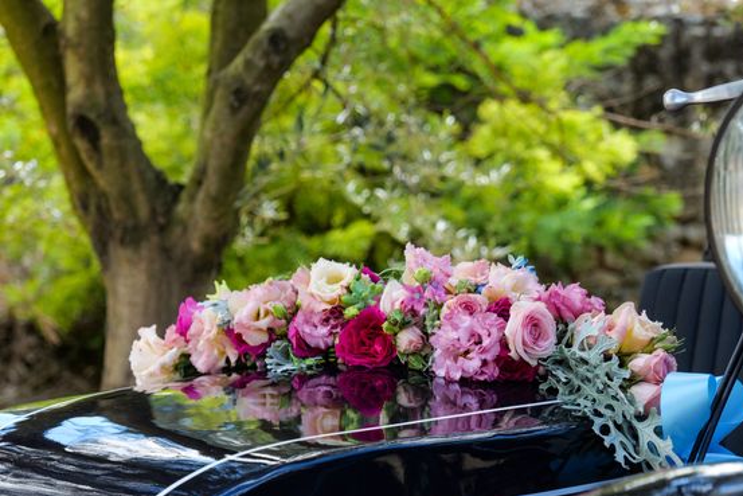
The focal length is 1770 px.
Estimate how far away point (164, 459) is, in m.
1.789
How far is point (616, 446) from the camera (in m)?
1.954
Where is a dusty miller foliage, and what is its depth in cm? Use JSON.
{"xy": [605, 397], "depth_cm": 197.5}
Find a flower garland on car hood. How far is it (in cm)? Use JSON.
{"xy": [433, 338], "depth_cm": 210.9}
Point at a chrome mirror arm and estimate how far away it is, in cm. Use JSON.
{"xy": [706, 94], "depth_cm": 182.5}
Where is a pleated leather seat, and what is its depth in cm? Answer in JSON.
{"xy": [716, 343], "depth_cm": 298.8}
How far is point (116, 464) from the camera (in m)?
1.798
